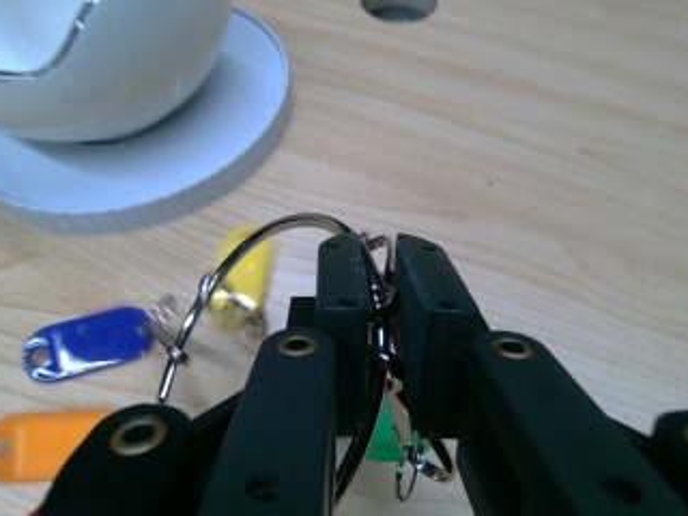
**Question:** Depth of the point at (46,342) from the viewer? Roughly is fine.
**Answer:** 173 mm

**Question:** How far is the point at (317,91) from where the picture was taken? Roughly is fine.
**Answer:** 255 mm

**Question:** Please compute the straight-line distance between the point at (317,91) and the point at (46,342). Roughly is fine.
**Answer:** 177 mm

**Question:** Which has the larger depth value, the point at (102,233) or the point at (441,409)?
**Answer:** The point at (102,233)

**Question:** Judging from the image, how far is the point at (680,89) from the point at (216,310)? Roughly is fine.
**Answer:** 269 mm

**Question:** How far back from the lens is the point at (411,403)? Roughly is fine.
**Answer:** 82 mm

**Question:** When you look at this photo, can you tell me which of the two, the point at (216,310) or the point at (680,89), is positioned farther away from the camera that took it?
**Answer:** The point at (680,89)

